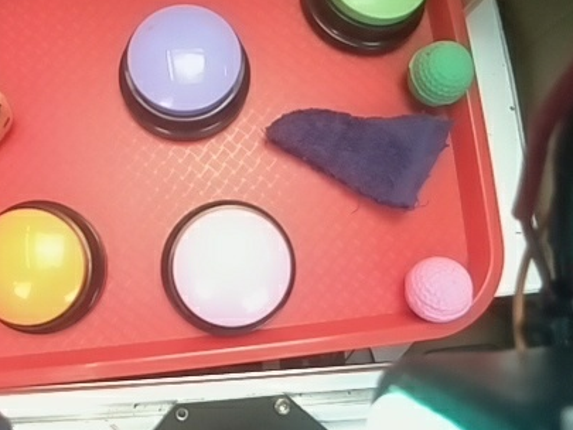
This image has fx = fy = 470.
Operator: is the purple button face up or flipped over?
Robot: Face up
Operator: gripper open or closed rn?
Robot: Can't tell, jaws aren't clearly visible
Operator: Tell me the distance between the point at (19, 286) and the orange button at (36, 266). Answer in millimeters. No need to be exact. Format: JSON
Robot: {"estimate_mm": 15}
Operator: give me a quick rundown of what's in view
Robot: A red tray holds several round dome buttons with black bases, in purple, green, yellow and whitish pink. There's also a dark blue cloth, a green textured ball and a pink textured ball on it. Some dark, blurry hardware shows at the right and bottom right.
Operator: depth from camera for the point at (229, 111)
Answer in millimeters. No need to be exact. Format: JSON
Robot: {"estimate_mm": 307}
